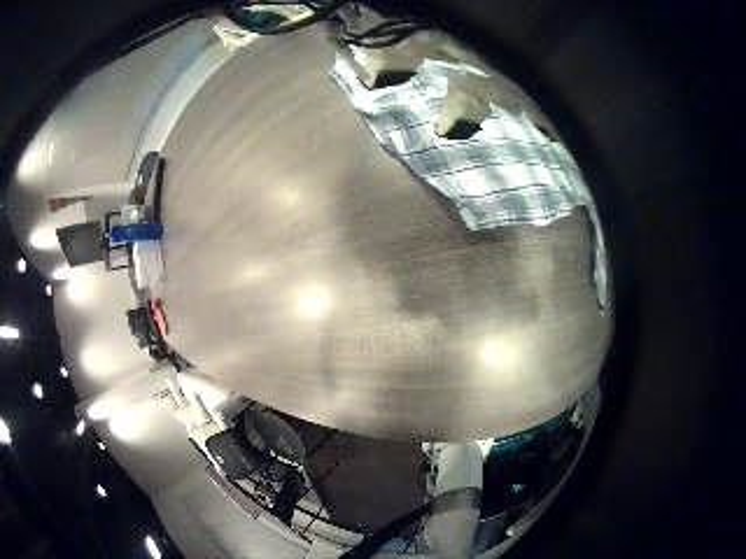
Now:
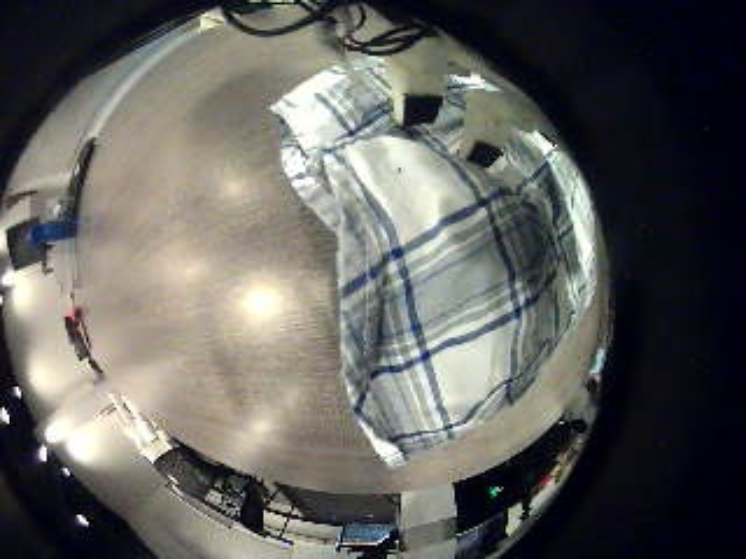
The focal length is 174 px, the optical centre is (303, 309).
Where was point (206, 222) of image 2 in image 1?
[329, 242]
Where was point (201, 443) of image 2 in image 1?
[285, 398]
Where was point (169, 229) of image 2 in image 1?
[299, 243]
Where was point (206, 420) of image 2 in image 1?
[301, 371]
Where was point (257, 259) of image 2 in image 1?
[360, 263]
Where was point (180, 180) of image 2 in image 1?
[306, 214]
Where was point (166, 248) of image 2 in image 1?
[296, 254]
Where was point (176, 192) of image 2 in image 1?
[303, 221]
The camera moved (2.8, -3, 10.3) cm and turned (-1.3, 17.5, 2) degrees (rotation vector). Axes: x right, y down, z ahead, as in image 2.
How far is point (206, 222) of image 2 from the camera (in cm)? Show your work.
Same point in image 1: (329, 242)
Lens distortion: too large to triangulate
Estimated depth: about 9.5 cm
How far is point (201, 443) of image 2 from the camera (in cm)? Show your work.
Same point in image 1: (285, 398)
Lens distortion: too large to triangulate
Estimated depth: about 19.6 cm
